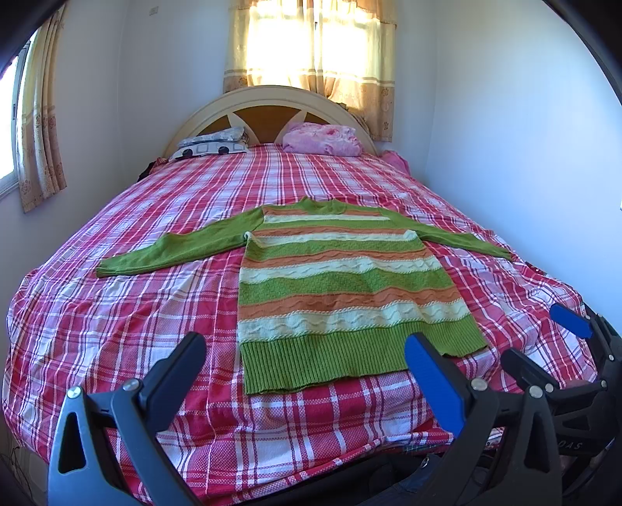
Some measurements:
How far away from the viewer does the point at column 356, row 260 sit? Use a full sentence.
The depth of the point at column 356, row 260 is 44.0 cm.
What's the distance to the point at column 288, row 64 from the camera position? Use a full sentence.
The distance from the camera to the point at column 288, row 64 is 143.9 cm.
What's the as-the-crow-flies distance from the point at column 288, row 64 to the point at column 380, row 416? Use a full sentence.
Measured in 3D, the distance from the point at column 288, row 64 to the point at column 380, row 416 is 221.8 cm.
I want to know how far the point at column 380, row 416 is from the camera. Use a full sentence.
By my estimate, the point at column 380, row 416 is 26.1 cm from the camera.
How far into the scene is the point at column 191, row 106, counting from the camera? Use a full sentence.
The range from the camera to the point at column 191, row 106 is 153.7 cm.
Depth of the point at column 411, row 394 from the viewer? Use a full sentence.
In this image, the depth of the point at column 411, row 394 is roughly 25.7 cm.
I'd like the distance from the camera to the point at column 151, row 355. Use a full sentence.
The camera is separated from the point at column 151, row 355 by 27.8 cm.
